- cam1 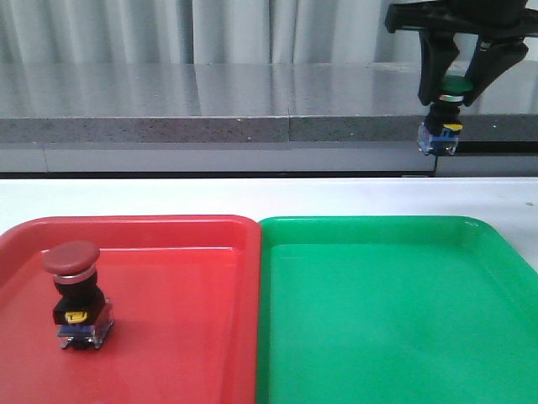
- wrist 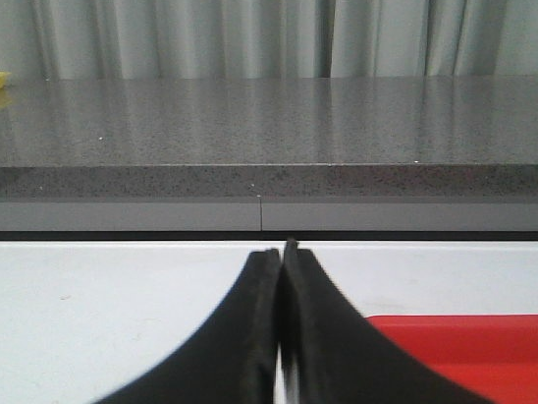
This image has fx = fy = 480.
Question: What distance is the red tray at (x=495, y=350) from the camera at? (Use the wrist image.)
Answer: approx. 14.9 inches

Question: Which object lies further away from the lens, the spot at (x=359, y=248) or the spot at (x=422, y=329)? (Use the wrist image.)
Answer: the spot at (x=359, y=248)

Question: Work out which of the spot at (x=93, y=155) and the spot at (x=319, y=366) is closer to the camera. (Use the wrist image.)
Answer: the spot at (x=319, y=366)

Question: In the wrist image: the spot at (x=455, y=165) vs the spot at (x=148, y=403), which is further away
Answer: the spot at (x=455, y=165)

